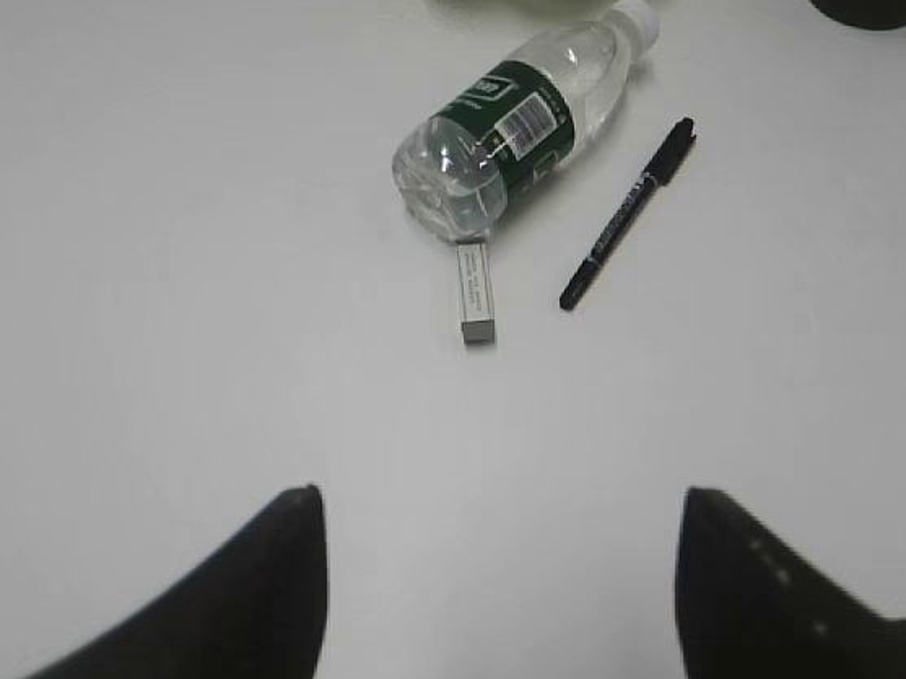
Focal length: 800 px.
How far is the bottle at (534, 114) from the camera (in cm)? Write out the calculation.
Physical size ~ 5.6 cm
Edge pixels: (494, 70), (573, 156)
Apparent size = sqrt((573 - 494)**2 + (156 - 70)**2) = 117 px
Distance from the camera = focal length * physical size / apparent size = 800 * 5.6 / 117 = 38.3 cm
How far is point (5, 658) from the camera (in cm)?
30.2
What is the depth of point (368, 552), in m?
0.322
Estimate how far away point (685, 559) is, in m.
0.113
